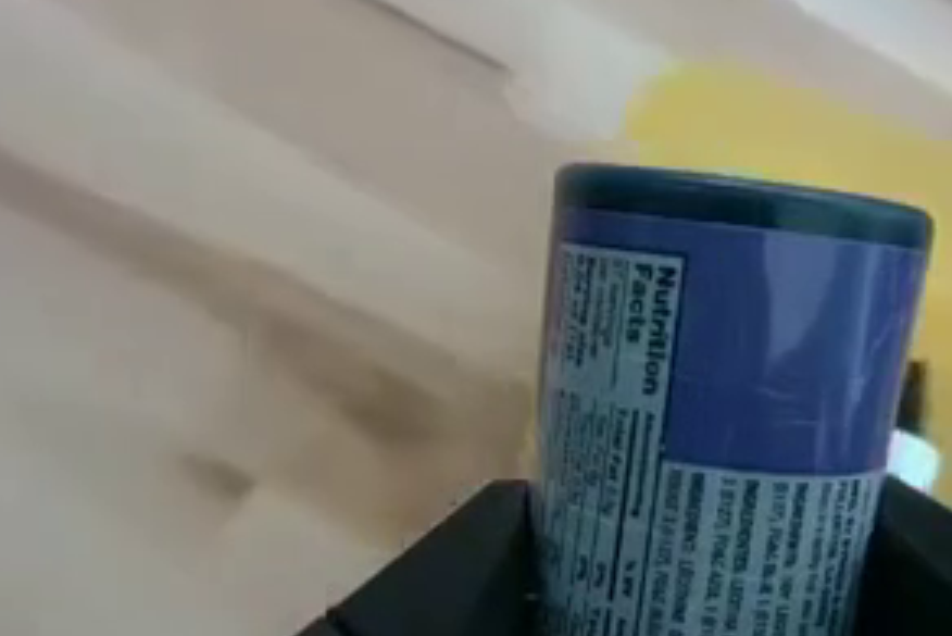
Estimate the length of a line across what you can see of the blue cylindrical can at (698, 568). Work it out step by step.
Actual size: about 2.8 cm
Edges: (537, 553), (858, 583)
Size in the image = sqrt((858 - 537)^2 + (583 - 553)^2) = 322 px
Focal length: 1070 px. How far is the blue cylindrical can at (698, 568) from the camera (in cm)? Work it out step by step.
Depth = focal length * actual size / size in the image = 1070 * 2.8 / 322 = 9.3 cm
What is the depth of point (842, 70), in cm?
35.6
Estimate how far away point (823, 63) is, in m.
0.35
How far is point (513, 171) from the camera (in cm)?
32.8
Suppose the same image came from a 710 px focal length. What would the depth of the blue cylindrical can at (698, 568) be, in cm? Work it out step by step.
Depth = focal length * actual size / size in the image = 710 * 2.8 / 322 = 6.2 cm
